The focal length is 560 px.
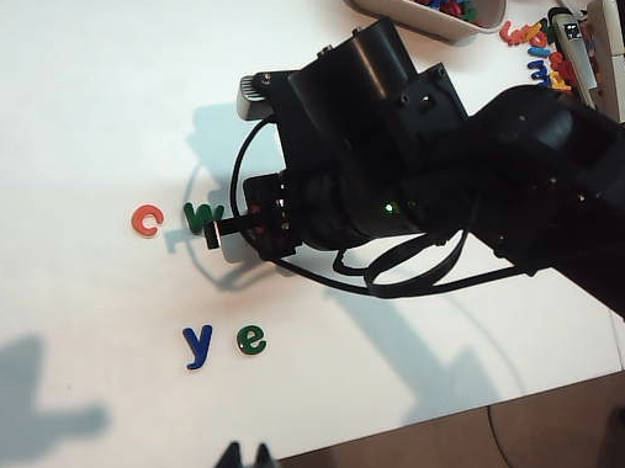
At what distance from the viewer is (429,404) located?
0.517 metres

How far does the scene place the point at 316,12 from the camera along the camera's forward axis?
556mm

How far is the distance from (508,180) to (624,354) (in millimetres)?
514

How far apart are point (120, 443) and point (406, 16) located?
1.548 feet

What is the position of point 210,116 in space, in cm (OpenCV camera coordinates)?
(-8.8, -10.2, 48.3)

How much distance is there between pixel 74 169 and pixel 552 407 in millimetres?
1523

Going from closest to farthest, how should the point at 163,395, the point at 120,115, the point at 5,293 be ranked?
the point at 5,293, the point at 163,395, the point at 120,115

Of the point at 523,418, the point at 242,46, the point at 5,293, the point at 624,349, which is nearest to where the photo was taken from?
the point at 5,293

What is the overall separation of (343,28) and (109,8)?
0.224 m

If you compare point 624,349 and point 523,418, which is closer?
point 624,349

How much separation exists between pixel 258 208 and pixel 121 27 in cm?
21.5

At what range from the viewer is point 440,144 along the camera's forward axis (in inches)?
10.11

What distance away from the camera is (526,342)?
0.583 meters

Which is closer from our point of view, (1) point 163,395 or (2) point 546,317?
(1) point 163,395

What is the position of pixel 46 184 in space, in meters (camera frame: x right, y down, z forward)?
(-0.197, -0.037, 0.413)

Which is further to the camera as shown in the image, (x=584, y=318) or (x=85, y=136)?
(x=584, y=318)

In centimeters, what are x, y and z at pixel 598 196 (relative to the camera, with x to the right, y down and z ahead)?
(11.0, -1.4, 21.9)

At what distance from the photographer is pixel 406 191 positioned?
0.273m

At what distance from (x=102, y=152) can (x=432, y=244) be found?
28.1cm

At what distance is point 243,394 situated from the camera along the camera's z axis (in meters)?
0.444

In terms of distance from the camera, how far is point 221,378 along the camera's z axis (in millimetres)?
439

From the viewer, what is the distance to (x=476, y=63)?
2.092 ft

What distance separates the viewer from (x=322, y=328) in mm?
486
